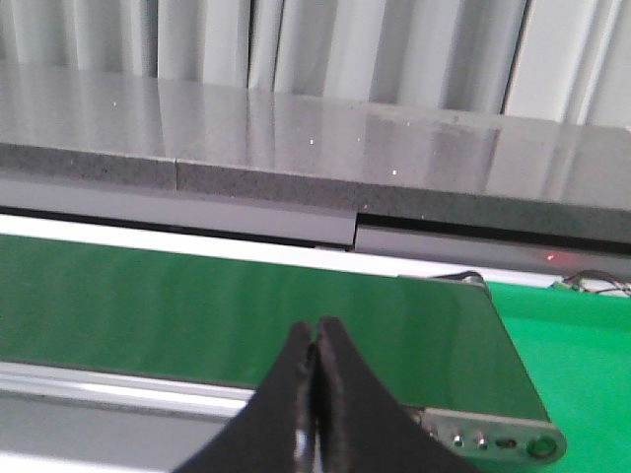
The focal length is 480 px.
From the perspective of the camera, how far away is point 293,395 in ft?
0.262

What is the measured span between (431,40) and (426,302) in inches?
33.92

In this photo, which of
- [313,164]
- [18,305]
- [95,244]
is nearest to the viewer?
[18,305]

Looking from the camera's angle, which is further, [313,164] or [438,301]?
[313,164]

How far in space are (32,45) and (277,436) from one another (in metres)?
1.342

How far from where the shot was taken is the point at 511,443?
277mm

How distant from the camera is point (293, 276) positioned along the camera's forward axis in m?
0.402

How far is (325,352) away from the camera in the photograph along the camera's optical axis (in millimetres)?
94

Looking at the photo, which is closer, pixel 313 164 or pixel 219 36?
pixel 313 164

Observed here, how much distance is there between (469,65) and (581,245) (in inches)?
25.64

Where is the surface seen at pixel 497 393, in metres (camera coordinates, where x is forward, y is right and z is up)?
(0.295, 0.112, -0.102)

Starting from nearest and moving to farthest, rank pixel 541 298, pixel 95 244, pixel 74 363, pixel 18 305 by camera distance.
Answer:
pixel 74 363
pixel 18 305
pixel 95 244
pixel 541 298

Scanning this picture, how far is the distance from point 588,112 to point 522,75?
17.6 cm

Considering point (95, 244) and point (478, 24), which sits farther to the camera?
point (478, 24)

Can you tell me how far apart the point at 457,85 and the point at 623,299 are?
75.1cm

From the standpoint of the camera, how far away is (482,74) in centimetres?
112.1

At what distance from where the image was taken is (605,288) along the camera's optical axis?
571mm

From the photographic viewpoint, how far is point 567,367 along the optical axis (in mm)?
439

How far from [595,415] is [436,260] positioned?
267mm

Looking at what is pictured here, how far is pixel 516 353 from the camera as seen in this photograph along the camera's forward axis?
0.336m

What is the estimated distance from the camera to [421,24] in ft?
3.555

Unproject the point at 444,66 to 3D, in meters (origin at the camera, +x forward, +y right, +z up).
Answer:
(1.082, 0.292, 0.352)

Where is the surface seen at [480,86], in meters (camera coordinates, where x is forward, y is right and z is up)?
(1.133, 0.390, 0.322)
